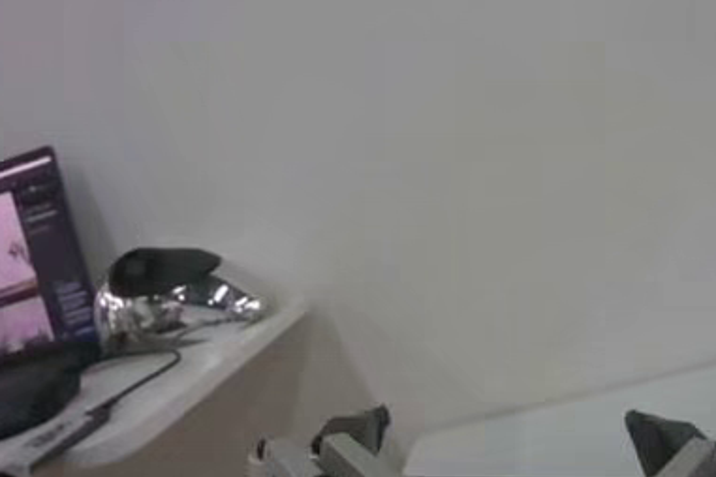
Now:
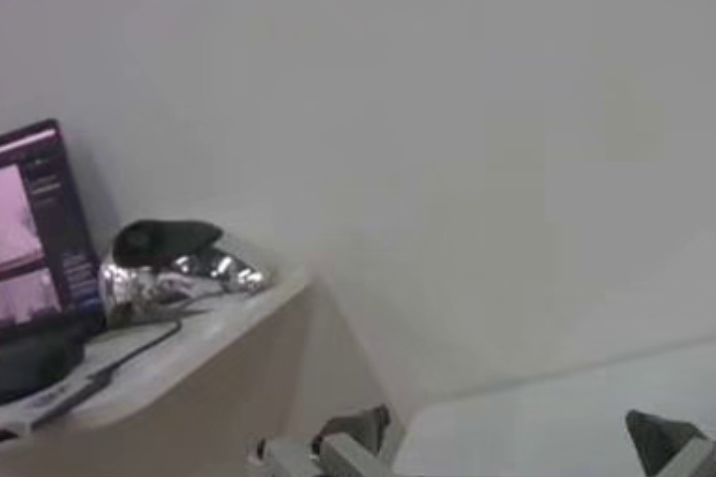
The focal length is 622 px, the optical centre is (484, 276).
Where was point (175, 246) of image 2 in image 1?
[172, 275]
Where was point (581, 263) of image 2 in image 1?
[580, 289]
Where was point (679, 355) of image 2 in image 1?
[678, 380]
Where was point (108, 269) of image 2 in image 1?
[103, 297]
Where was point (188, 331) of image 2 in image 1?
[186, 363]
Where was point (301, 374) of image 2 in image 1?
[298, 401]
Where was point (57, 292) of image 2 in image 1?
[50, 320]
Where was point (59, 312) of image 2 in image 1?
[52, 341]
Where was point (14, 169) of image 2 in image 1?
[7, 197]
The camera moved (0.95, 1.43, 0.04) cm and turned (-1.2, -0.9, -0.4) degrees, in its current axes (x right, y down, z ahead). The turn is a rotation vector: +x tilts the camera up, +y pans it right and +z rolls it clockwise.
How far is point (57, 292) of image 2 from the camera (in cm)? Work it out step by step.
Same point in image 1: (50, 320)
Lens distortion: small
Corrected for the turn = (50, 320) rotated by (1.2, 0.9, 0.4) degrees = (65, 304)
Parallax in y = 304 - 292 = 12 px
Pixels from centre = 304 - 276 = 28 px
Depth = (focal length · move down - pixels from centre · move ahead) / parallax = (622 · 1.43 - 28 · 0.04) / 12 = (889.46 - 1.12) / 12 = 888.34 / 12 = 74.0 cm
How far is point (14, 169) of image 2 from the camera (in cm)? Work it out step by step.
Same point in image 1: (7, 197)
Lens distortion: too large to triangulate
Depth ≈ 75.1 cm
